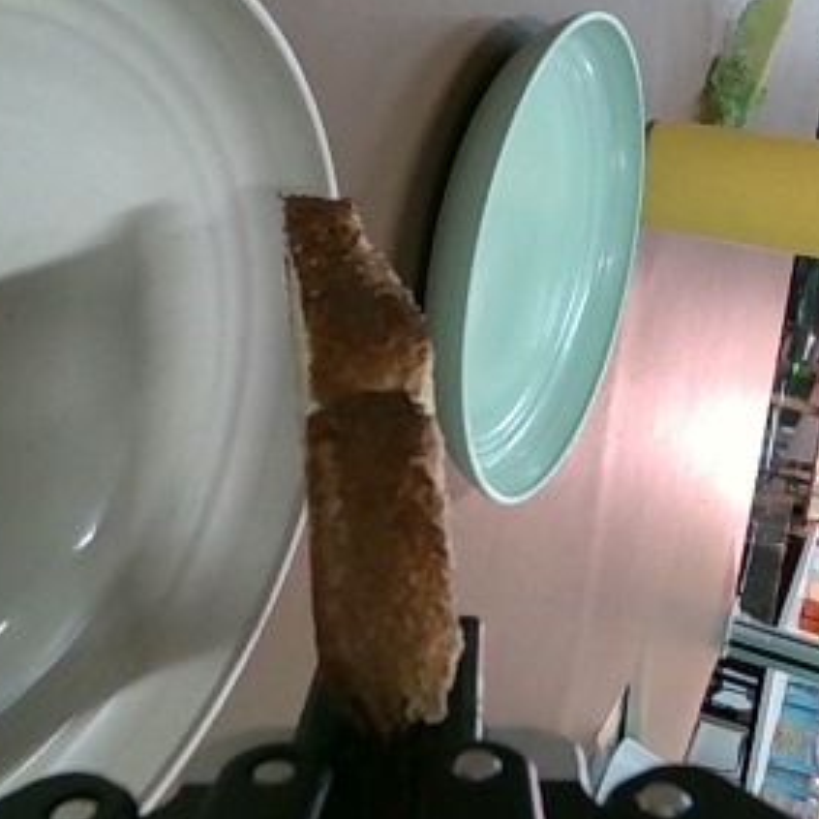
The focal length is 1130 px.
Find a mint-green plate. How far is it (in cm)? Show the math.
Location: (541, 207)
Opposite edges: (488, 493), (578, 19)
Size in the image = √((578 − 488)² + (493 − 19)²) = 482 px
Physical size ≈ 19.3 cm
Distance from the camera = focal length × physical size / size in the image = 1130 × 19.3 / 482 = 45.2 cm
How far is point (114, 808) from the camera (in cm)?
11.1
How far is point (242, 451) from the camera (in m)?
0.289
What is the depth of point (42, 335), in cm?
22.9
